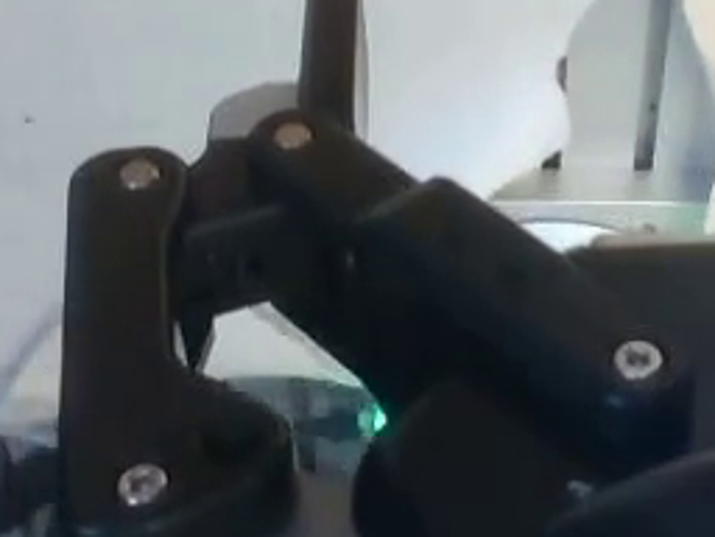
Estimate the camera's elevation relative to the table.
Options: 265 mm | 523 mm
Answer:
523 mm
